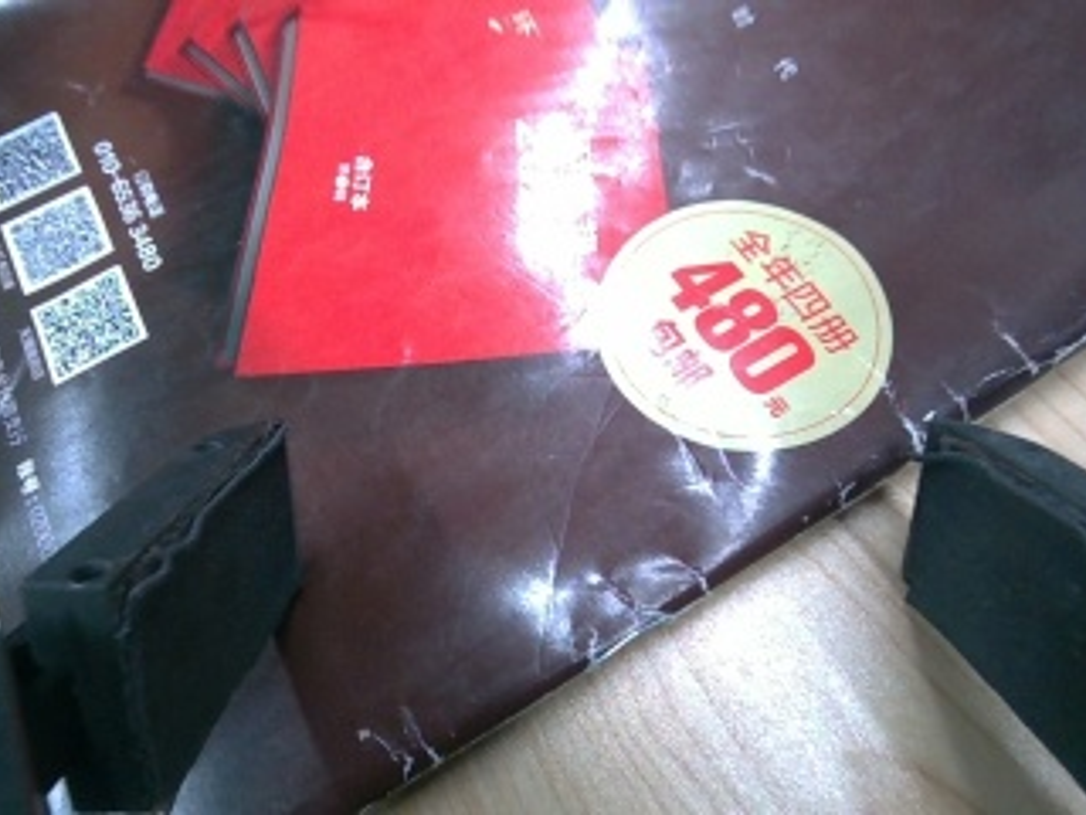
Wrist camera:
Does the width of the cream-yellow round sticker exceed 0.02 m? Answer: yes
